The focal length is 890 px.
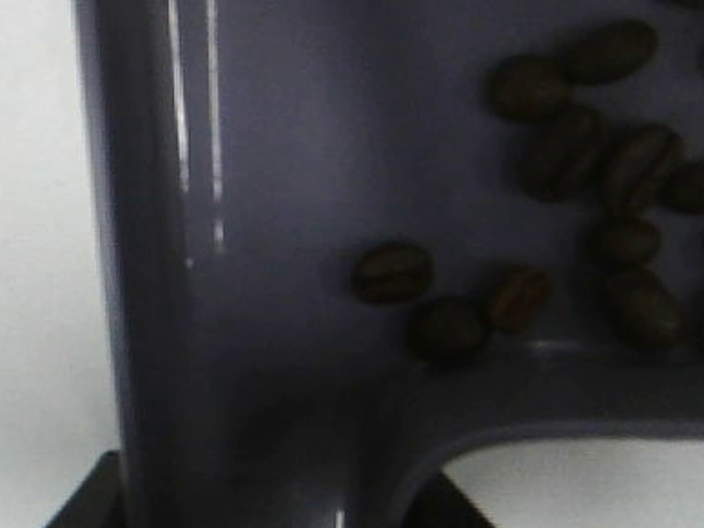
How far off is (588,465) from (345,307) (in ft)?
0.128

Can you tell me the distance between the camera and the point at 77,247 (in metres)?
0.121

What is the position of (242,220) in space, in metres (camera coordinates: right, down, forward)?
(-0.015, -0.006, 0.122)

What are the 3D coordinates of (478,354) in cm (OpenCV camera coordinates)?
(1.7, 1.2, 12.4)

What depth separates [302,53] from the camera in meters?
0.117

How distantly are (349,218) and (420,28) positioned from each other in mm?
26

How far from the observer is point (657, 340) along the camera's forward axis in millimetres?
121

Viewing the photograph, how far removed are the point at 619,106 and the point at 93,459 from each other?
0.088m

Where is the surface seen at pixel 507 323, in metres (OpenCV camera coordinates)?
(0.020, 0.008, 0.121)

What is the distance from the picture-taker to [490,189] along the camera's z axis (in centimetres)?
12.0

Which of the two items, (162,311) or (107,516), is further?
(162,311)

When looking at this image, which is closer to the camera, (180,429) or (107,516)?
(107,516)

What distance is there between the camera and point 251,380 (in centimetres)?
12.6

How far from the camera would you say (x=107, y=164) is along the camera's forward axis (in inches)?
4.63

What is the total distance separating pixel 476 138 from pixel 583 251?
0.020 meters

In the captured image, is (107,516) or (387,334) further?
(387,334)

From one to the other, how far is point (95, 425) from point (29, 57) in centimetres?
5.3

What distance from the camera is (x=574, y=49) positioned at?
116 millimetres

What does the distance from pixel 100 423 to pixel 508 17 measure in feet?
0.259

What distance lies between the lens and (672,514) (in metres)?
0.126

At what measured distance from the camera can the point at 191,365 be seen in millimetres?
125
